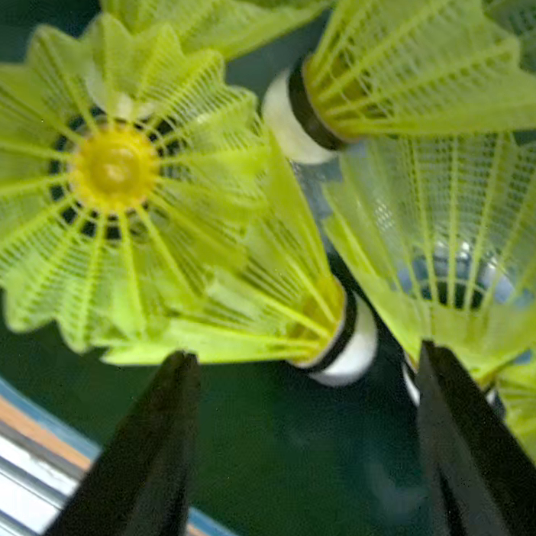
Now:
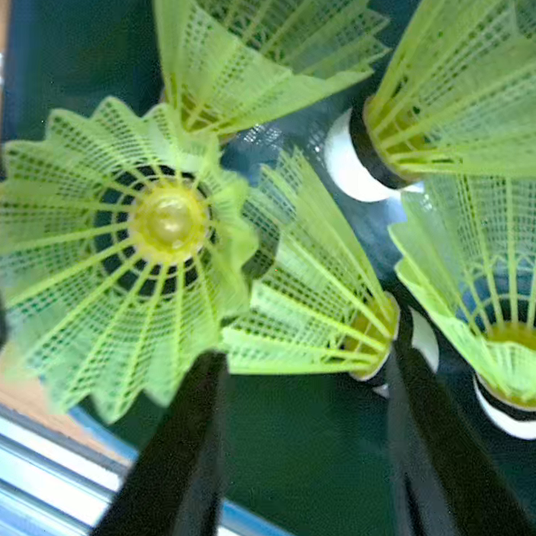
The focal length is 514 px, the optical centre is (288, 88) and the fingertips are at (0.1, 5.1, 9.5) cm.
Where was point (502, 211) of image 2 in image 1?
[446, 188]
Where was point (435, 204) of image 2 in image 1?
[377, 172]
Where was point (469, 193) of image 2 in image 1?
[414, 166]
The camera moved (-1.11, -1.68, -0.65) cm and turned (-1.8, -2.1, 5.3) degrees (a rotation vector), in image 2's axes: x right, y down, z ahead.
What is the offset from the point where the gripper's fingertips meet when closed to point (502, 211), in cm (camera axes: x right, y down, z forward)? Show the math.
In image 1: (446, 188)
Lens distortion: small
Without the rotation = (446, 188) rotated by (1.8, 2.1, -5.3) degrees = (474, 157)
Parallax in y = 157 - 211 = -54 px
Pixels from centre = 157 - 88 = 69 px
Depth = (focal length × move down - pixels from centre × move ahead) / parallax = (514 × (-1.68) - 69 × (-0.65)) / (-54) = (-863.52 - (-44.85)) / (-54) = -818.67 / (-54) = 15.2 cm
Right of the camera ≈ 6.3 cm
Down from the camera ≈ 3.4 cm
Offset = (right, down, depth) - fingertips = (6.3, 3.4, 15.2) - (0.1, 5.1, 9.5) = (6.2, -1.7, 5.7) cm
Between the fingers? no
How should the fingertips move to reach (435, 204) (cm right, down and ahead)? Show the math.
In image 1: (377, 172)
Lens distortion: small
Without the rotation = (377, 172) rotated by (1.8, 2.1, -5.3) degrees = (403, 147)
Parallax in y = 147 - 204 = -57 px
Pixels from centre = 147 - 88 = 59 px
Depth = (focal length × move down - pixels from centre × move ahead) / parallax = (514 × (-1.68) - 59 × (-0.65)) / (-57) = (-863.52 - (-38.35)) / (-57) = -825.17 / (-57) = 14.5 cm
Right of the camera ≈ 4.2 cm
Down from the camera ≈ 3.0 cm
Offset = (right, down, depth) - fingertips = (4.2, 3.0, 14.5) - (0.1, 5.1, 9.5) = (4.1, -2.1, 5.0) cm
Between the fingers? no
